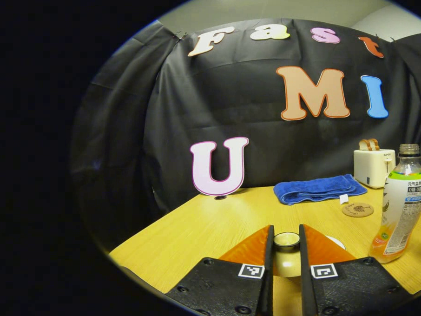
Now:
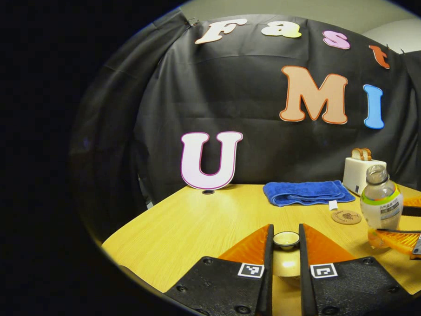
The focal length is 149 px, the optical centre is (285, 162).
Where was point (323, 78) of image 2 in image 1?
[319, 74]
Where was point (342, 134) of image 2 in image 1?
[347, 127]
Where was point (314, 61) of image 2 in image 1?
[307, 59]
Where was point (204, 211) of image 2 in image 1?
[215, 216]
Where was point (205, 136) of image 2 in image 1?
[213, 144]
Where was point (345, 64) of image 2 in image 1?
[339, 58]
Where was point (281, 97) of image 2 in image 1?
[280, 98]
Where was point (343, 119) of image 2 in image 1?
[346, 112]
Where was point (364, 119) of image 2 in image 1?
[367, 110]
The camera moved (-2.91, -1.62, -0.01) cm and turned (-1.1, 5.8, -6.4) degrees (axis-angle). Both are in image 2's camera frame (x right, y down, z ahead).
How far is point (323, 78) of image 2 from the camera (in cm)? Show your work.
Same point in image 1: (319, 74)
Lens distortion: too large to triangulate
Estimated depth ~ 63.7 cm
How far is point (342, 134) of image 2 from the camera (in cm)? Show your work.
Same point in image 1: (347, 127)
Lens distortion: too large to triangulate
Estimated depth ~ 69.4 cm
